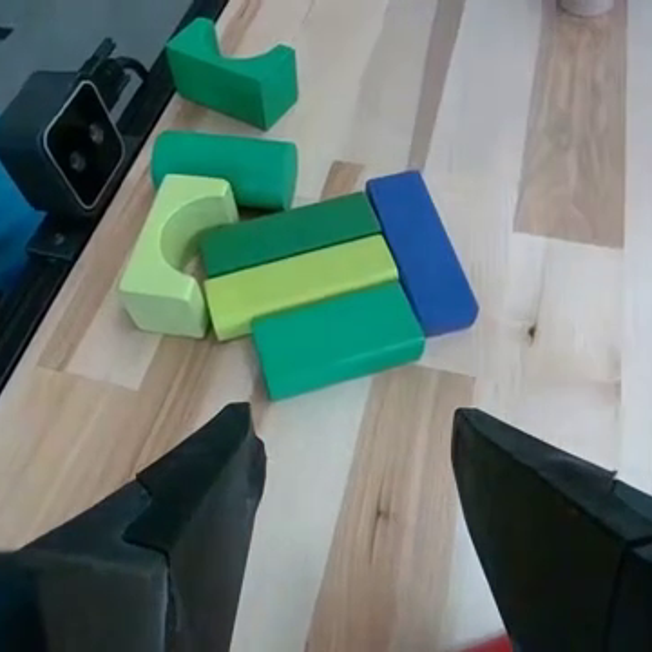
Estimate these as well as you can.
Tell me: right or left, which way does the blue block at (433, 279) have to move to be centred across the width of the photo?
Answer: Left
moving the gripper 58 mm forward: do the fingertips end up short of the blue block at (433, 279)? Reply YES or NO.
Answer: YES
